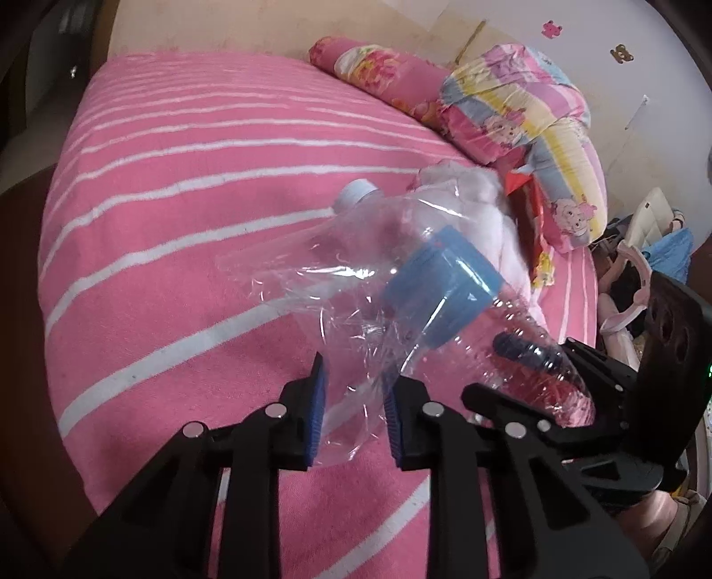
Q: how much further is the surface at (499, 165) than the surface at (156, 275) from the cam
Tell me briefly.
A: Something like 479 millimetres.
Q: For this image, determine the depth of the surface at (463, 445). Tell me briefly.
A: Estimated at 61 millimetres.
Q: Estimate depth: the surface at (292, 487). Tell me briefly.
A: Looks like 98 millimetres.
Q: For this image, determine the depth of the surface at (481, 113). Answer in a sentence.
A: The depth is 513 millimetres.
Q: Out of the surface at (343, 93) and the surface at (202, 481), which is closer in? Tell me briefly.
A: Closer: the surface at (202, 481)
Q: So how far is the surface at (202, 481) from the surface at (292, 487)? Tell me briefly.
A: approx 63 millimetres
